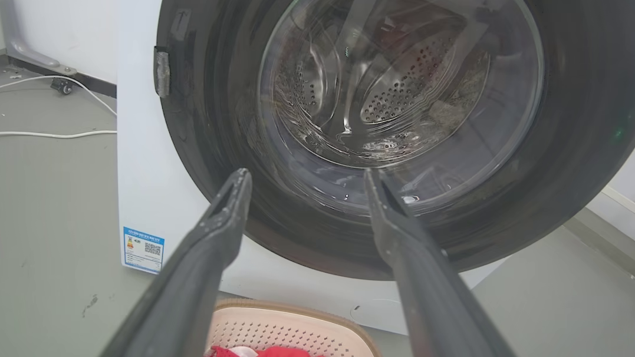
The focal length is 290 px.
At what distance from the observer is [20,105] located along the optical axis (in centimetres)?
84.3

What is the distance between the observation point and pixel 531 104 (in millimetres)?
305

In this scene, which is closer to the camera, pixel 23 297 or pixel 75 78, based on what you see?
pixel 23 297

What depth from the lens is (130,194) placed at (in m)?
0.461

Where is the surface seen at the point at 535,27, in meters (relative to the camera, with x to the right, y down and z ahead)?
(0.207, -0.143, 0.258)

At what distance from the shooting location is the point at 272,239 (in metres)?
0.428

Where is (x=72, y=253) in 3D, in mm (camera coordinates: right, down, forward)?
(-508, 156, 587)

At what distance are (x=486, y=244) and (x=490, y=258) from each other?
0.024m

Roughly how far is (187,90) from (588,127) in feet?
1.418

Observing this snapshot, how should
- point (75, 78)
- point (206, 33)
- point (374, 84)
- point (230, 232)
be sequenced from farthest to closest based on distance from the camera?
point (75, 78), point (374, 84), point (206, 33), point (230, 232)

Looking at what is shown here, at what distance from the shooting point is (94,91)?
1.006 meters

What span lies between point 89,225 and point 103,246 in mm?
69

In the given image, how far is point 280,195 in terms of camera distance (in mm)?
405

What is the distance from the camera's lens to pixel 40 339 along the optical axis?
462mm

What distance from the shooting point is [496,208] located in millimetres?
376

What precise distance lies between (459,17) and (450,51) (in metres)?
0.043

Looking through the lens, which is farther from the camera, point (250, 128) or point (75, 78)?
point (75, 78)

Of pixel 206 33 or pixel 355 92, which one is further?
pixel 355 92

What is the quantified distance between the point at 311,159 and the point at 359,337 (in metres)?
0.315

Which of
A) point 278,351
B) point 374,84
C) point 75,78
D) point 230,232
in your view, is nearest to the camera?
point 230,232

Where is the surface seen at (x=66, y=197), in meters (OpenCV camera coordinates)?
(-0.606, 0.046, 0.675)

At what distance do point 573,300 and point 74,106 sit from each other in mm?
1844

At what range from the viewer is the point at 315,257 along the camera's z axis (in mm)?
444
